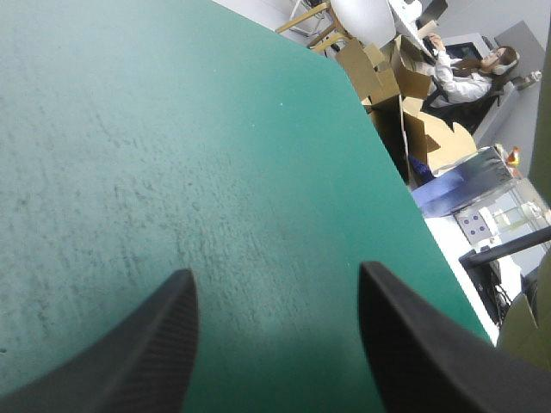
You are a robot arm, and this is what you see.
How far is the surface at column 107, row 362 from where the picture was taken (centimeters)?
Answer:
Approx. 7.4 cm
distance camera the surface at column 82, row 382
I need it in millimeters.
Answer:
Approx. 68 mm
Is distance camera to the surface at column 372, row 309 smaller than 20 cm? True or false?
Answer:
True
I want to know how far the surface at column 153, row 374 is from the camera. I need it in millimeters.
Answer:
Approx. 82 mm
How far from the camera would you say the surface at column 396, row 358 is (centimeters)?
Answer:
Approx. 9.6 cm
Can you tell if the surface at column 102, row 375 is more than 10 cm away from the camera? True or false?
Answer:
False
